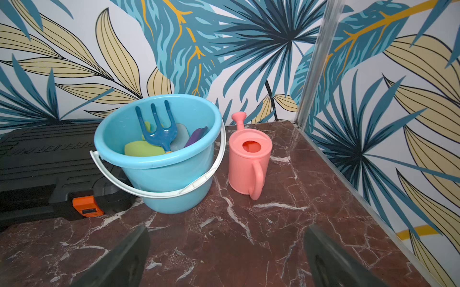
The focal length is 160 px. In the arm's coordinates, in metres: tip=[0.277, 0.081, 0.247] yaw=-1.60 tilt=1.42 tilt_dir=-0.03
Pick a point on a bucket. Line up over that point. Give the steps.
Bucket: at (169, 184)
Spot straight below the gripper: below the picture
Error right in the picture ~ -0.098 m
Error up in the picture ~ 0.134 m
Picture right, in the arm's axes = (cos(yaw), sin(yaw)) = (cos(-1.60), sin(-1.60)) = (-0.029, -1.000)
Picture up, in the arm's axes = (-sin(yaw), cos(yaw)) = (1.000, -0.029)
Move = error right * picture right + error up * picture up = -0.098 * (-0.029, -1.000) + 0.134 * (1.000, -0.029) = (0.137, 0.094) m
New position = tip + move = (0.277, 0.081) + (0.137, 0.094) = (0.414, 0.175) m
Distance to move = sqrt(0.137**2 + 0.094**2) = 0.166 m
Lined up to begin with (within 0.02 m)? 0.166 >= 0.02, so no
